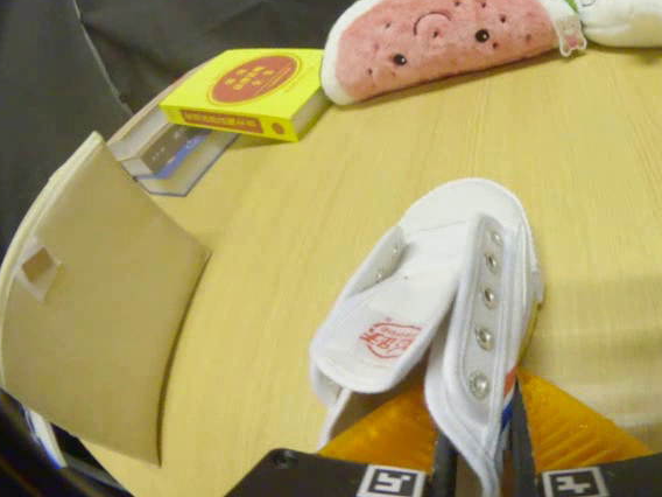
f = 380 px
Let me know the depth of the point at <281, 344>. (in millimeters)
226 millimeters

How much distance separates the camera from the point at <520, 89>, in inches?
11.8 inches

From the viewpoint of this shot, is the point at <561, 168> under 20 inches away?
Yes

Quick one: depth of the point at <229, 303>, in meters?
0.282 meters

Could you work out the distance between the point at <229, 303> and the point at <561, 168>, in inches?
10.6 inches

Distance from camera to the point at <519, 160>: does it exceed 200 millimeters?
Yes

